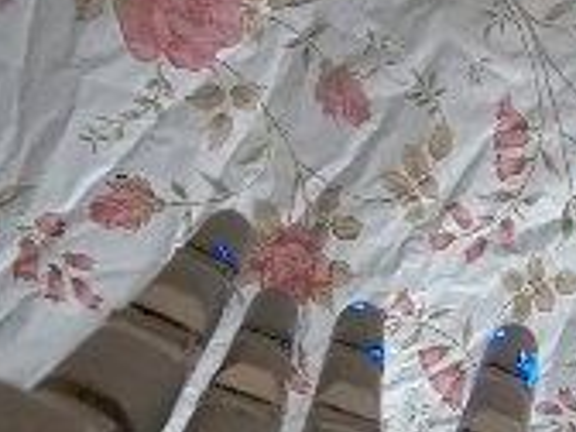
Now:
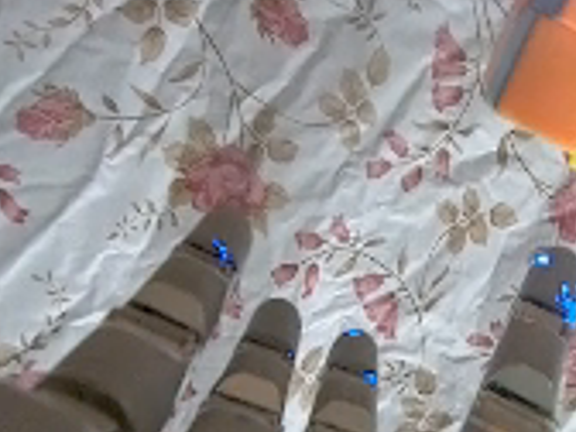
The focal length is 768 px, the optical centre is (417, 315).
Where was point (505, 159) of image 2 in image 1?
[570, 226]
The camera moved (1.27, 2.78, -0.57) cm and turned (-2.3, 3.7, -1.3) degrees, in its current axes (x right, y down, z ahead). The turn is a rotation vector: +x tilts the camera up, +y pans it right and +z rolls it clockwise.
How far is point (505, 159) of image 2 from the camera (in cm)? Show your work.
Same point in image 1: (570, 226)
Lens distortion: small, but non-square pixels can throw off triangulation
Depth ≈ 60.1 cm
